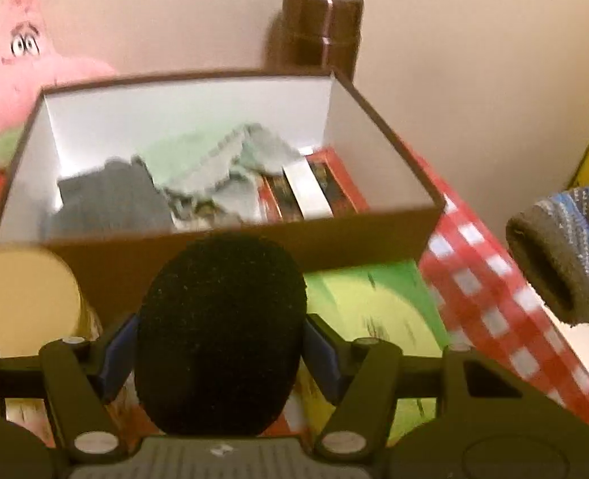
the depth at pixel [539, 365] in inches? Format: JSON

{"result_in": 14.2}

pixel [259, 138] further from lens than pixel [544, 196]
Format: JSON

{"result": false}

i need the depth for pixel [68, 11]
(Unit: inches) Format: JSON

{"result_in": 17.3}

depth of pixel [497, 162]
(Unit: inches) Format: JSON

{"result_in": 42.5}

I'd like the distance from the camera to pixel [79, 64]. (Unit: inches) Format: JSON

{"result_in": 17.4}

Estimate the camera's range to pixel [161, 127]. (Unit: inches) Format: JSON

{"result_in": 18.1}

